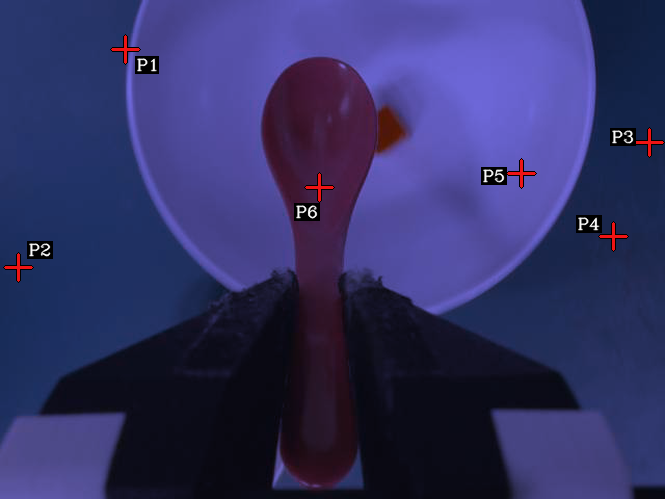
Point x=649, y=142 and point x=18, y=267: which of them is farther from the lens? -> point x=18, y=267
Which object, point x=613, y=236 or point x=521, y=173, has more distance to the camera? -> point x=613, y=236
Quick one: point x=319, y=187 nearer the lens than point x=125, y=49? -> Yes.
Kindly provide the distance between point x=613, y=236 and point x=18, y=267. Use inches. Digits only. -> 10.9
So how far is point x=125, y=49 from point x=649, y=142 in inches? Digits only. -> 8.7
